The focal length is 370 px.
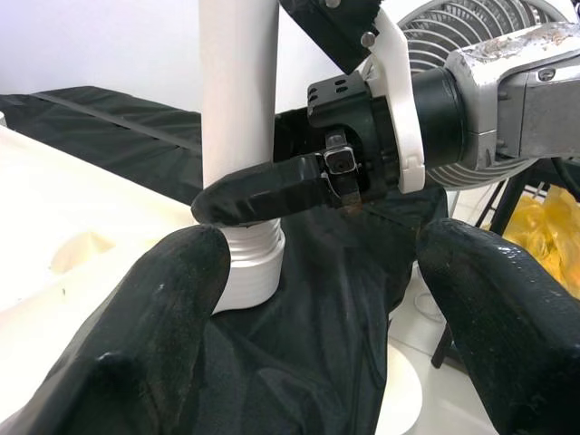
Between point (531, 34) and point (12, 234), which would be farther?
point (12, 234)

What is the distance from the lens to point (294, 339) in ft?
0.651

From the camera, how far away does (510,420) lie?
65 millimetres

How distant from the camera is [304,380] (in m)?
0.177

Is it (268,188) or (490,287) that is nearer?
(490,287)

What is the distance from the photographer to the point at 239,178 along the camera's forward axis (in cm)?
16.4

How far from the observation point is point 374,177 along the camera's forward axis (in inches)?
6.26

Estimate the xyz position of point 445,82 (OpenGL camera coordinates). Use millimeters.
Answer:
(64, 58, -153)

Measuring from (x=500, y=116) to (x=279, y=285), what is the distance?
0.498ft

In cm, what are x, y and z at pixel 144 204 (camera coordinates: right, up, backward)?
(-9.5, 1.1, -23.5)

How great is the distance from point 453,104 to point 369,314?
127mm

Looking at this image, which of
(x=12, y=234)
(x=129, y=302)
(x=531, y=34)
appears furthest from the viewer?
(x=12, y=234)

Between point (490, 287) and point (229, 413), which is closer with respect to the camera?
point (490, 287)

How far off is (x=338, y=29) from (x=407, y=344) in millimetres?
894

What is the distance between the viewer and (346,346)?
19.7 cm

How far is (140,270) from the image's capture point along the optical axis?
0.070 m

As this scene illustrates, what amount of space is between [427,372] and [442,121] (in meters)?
0.841

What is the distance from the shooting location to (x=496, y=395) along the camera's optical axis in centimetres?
6.8

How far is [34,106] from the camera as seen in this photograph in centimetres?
49.6

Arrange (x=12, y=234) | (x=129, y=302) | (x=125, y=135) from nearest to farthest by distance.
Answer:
1. (x=129, y=302)
2. (x=12, y=234)
3. (x=125, y=135)

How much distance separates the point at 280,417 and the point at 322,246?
5.31 inches

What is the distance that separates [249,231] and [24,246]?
5.53 inches

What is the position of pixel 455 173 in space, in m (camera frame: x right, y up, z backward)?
(0.094, 0.028, -0.210)
